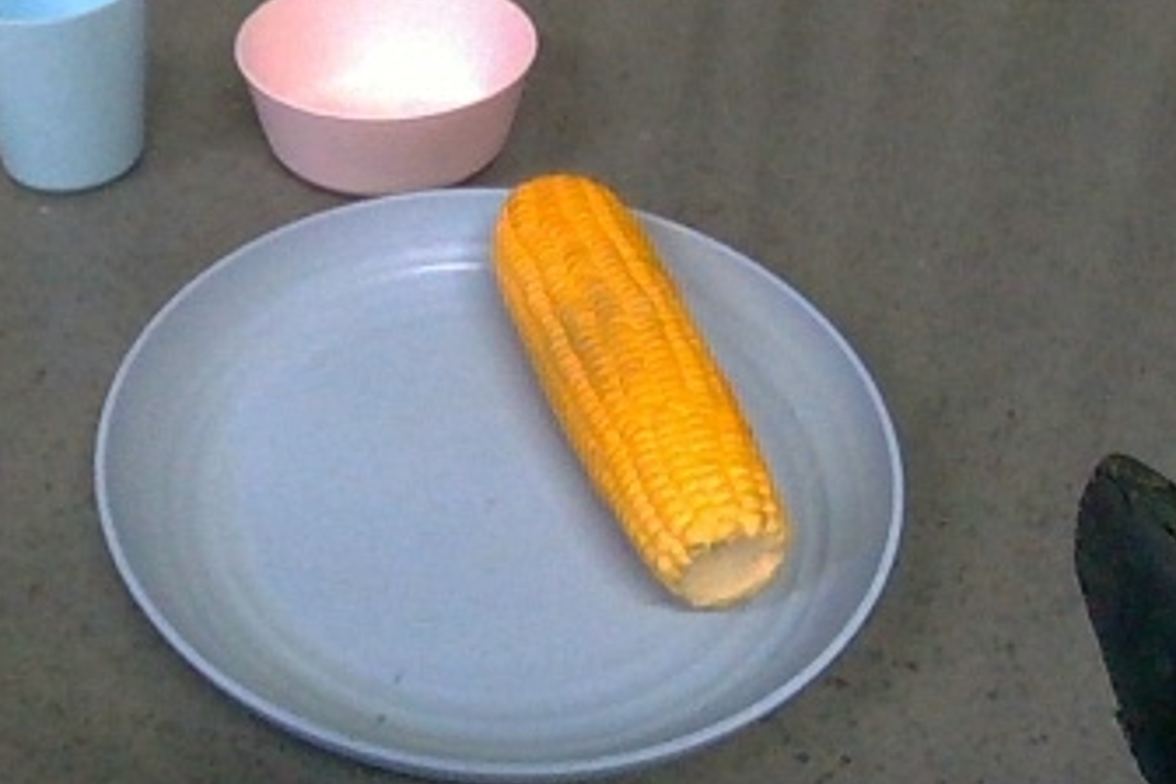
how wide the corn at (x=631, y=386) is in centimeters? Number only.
4.9
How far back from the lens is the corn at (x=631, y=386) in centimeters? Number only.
38.4
